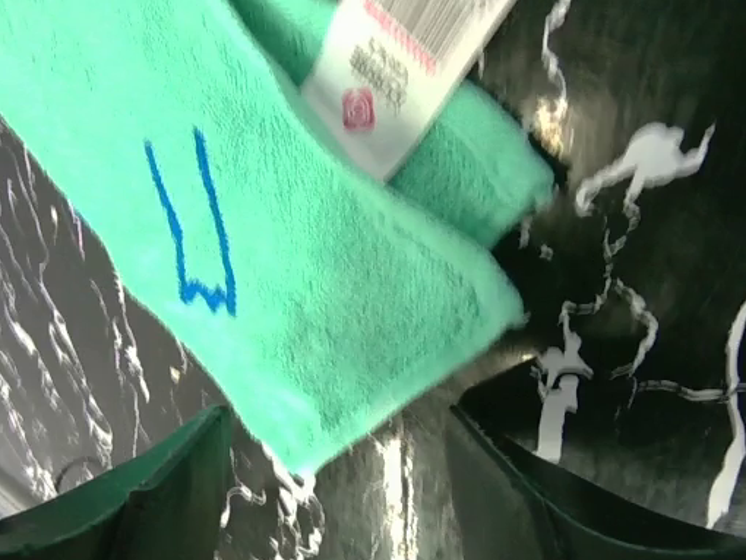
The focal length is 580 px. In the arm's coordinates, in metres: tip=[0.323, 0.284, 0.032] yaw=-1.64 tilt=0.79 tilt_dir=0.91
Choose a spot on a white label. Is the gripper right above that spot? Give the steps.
White label: pixel (400, 46)
Going straight down, the gripper lands at: (362, 401)
Offset right in the picture ≈ 0.007 m
Offset up in the picture ≈ 0.087 m
Picture right, in the arm's axes = (cos(yaw), sin(yaw)) = (cos(-1.64), sin(-1.64)) = (-0.069, -0.998)
Picture up, in the arm's axes = (-sin(yaw), cos(yaw)) = (0.998, -0.069)
Move = offset right × picture right + offset up × picture up = 0.007 × (-0.069, -0.998) + 0.087 × (0.998, -0.069) = (0.086, -0.013) m
Goal = tip + move = (0.323, 0.284) + (0.086, -0.013) = (0.409, 0.271) m
Distance to move = √(0.086² + (-0.013)²) = 0.087 m
Lined up (within 0.02 m)? 0.087 ≥ 0.02, so no
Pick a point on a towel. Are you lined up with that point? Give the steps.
Towel: pixel (322, 294)
Going straight down, the gripper lands at: (362, 401)
Offset right in the picture ≈ -0.015 m
Offset up in the picture ≈ 0.028 m
Picture right, in the arm's axes = (cos(yaw), sin(yaw)) = (cos(-1.64), sin(-1.64)) = (-0.069, -0.998)
Picture up, in the arm's axes = (-sin(yaw), cos(yaw)) = (0.998, -0.069)
Move = offset right × picture right + offset up × picture up = -0.015 × (-0.069, -0.998) + 0.028 × (0.998, -0.069) = (0.029, 0.013) m
Goal = tip + move = (0.323, 0.284) + (0.029, 0.013) = (0.352, 0.297) m
Distance to move = √(0.029² + 0.013²) = 0.032 m
Lined up (within 0.02 m)? 0.032 ≥ 0.02, so no
